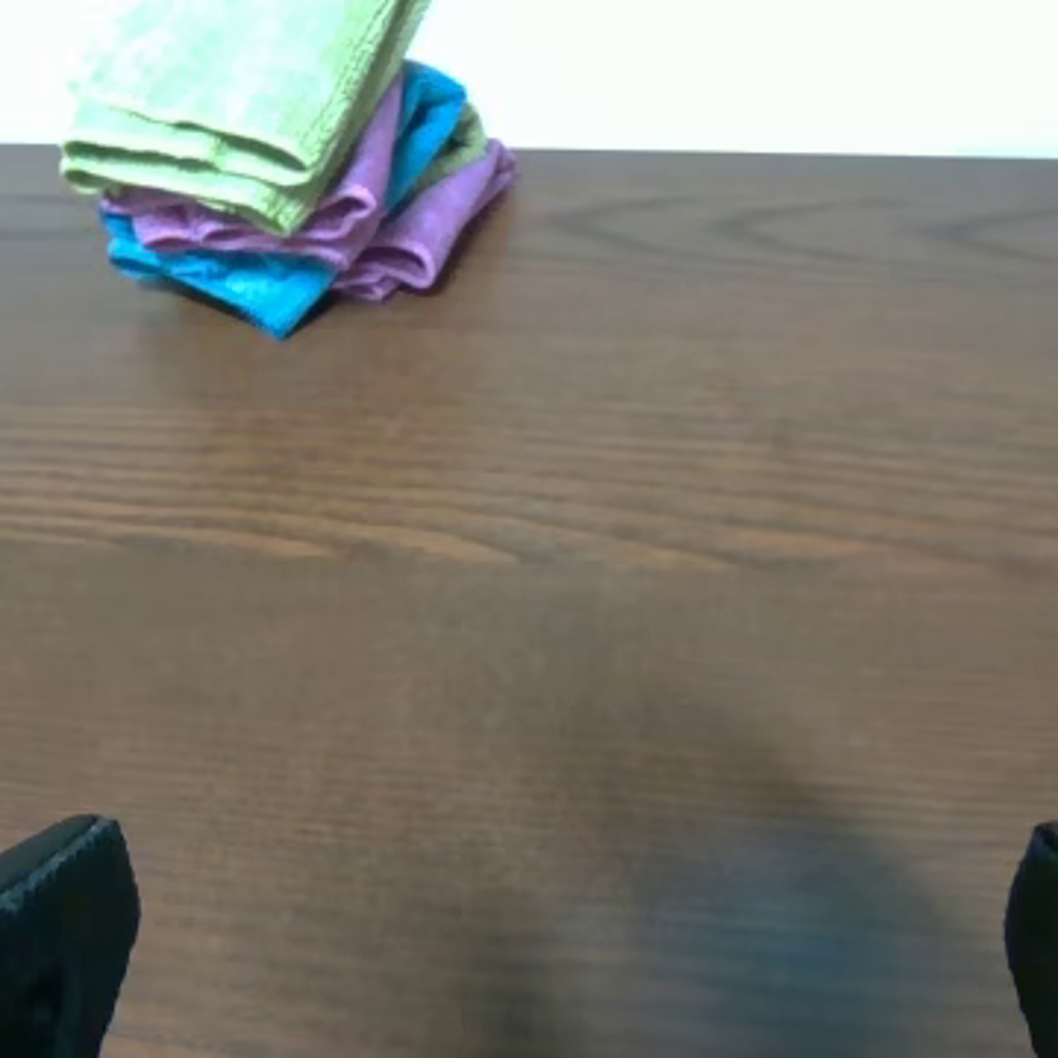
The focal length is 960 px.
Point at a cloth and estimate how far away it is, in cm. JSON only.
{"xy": [233, 86], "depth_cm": 36.0}
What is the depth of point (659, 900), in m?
0.236
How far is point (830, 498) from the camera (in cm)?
34.6
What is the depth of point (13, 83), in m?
0.582
